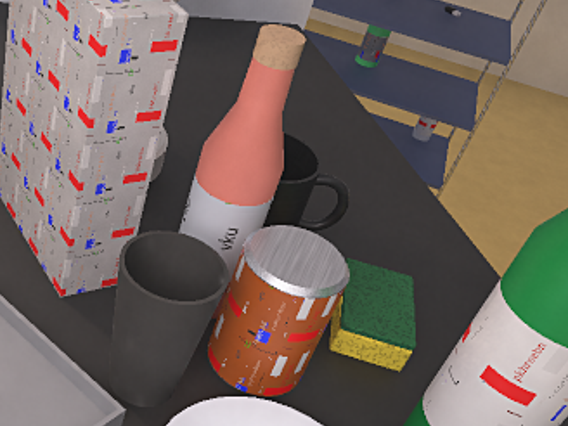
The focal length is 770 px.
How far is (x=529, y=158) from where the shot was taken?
8.916ft

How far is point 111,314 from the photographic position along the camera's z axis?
0.60 metres

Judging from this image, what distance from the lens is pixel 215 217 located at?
1.873 feet

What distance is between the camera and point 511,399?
0.51 meters

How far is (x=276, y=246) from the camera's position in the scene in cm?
54.6

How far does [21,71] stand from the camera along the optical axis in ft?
1.92

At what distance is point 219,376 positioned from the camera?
582 mm

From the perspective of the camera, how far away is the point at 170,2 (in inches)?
20.07

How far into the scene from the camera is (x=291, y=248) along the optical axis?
549 millimetres
